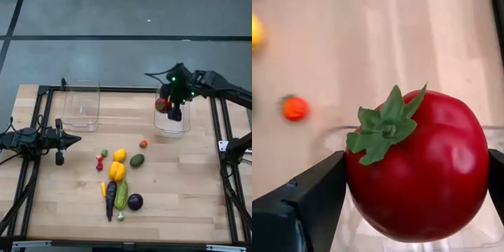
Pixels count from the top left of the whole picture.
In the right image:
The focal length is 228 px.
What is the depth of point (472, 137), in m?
0.085
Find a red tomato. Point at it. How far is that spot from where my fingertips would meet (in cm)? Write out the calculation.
Where the fingertips would meet: at (413, 165), depth ~ 10.9 cm
Red tomato: at (418, 164), depth ~ 7.9 cm
Forward = object depth - fingertip depth = 7.9 - 10.9 = -3.0 cm
Right of the fingertips ~ -0.1 cm
Down from the fingertips ~ -0.5 cm
Distance = sqrt(forward**2 + right**2 + down**2) = sqrt((-3.0)**2 + (-0.1)**2 + (-0.5)**2) = 3.0 cm
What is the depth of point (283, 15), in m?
0.316
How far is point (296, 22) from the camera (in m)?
0.316
